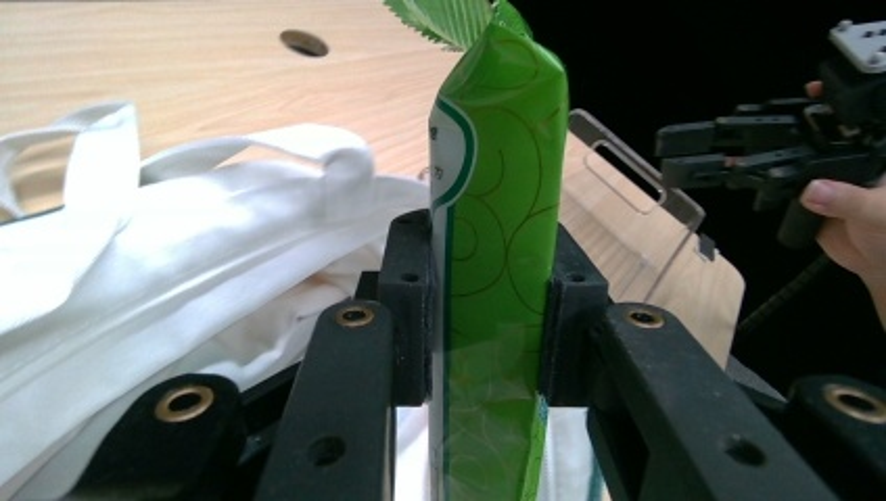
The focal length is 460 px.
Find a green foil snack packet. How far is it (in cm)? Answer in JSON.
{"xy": [500, 111], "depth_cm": 7.6}
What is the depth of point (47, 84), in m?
0.299
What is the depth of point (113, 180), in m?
0.179
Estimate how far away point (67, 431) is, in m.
0.161
